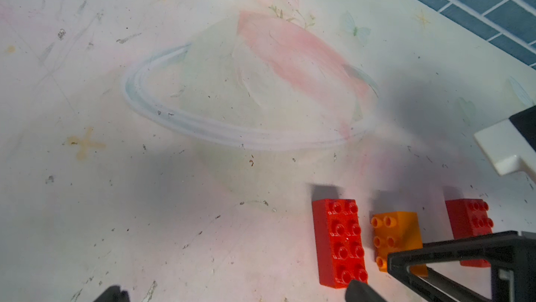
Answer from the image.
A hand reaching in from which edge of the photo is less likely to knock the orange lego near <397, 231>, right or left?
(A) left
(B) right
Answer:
(A) left
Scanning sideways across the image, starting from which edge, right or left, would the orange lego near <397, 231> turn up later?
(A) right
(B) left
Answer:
(B) left
